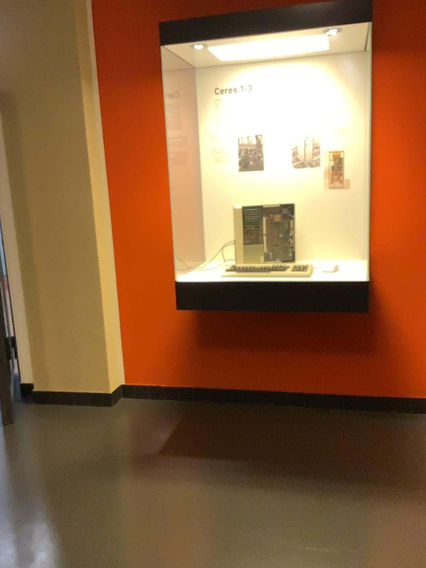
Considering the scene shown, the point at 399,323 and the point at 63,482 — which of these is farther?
the point at 399,323

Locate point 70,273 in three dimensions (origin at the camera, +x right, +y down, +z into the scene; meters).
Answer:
(-0.88, -0.07, 3.27)

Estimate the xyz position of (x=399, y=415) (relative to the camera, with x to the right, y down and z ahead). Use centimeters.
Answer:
(105, 74, 301)

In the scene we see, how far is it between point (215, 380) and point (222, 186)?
1.21 meters

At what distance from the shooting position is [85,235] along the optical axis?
320cm

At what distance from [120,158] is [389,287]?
68.7 inches

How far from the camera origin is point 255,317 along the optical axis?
125 inches

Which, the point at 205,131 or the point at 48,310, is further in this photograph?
the point at 48,310

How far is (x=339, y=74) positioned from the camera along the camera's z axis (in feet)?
8.78

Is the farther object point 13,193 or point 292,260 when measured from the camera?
point 13,193

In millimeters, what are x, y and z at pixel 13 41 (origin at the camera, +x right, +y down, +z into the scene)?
(-1156, -1405, 3045)

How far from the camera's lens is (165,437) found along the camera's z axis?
9.55 ft

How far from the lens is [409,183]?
2829 millimetres

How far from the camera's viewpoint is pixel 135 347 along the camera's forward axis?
11.2 feet

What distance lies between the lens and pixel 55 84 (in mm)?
3033

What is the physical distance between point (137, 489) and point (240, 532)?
1.81 ft

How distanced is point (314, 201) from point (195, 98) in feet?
3.48

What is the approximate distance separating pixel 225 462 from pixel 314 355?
0.88 meters

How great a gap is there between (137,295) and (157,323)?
0.70ft

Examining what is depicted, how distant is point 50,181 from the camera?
3.17 metres

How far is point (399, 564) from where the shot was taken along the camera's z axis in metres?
1.91

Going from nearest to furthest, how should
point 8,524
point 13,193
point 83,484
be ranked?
1. point 8,524
2. point 83,484
3. point 13,193

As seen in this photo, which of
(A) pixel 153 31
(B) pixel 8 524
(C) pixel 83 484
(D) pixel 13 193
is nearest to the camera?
(B) pixel 8 524
